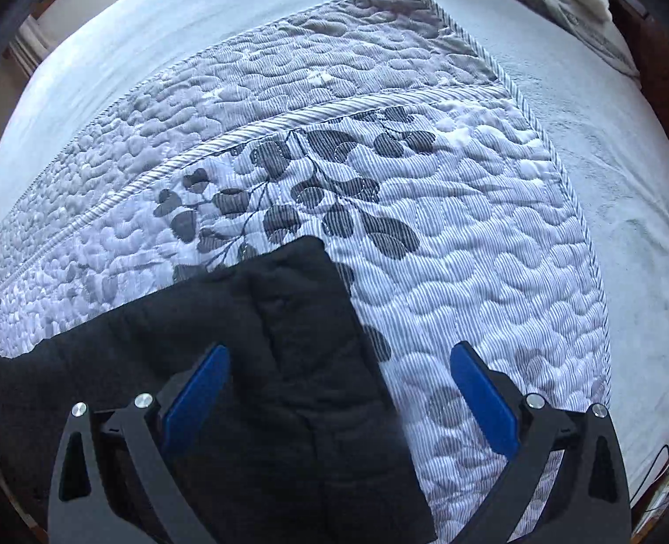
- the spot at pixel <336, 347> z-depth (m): 0.131
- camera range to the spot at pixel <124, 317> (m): 0.139
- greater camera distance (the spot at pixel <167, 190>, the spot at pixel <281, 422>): spot at pixel <167, 190>
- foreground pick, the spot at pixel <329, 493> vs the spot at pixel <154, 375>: spot at pixel <329, 493>
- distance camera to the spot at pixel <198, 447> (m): 0.117
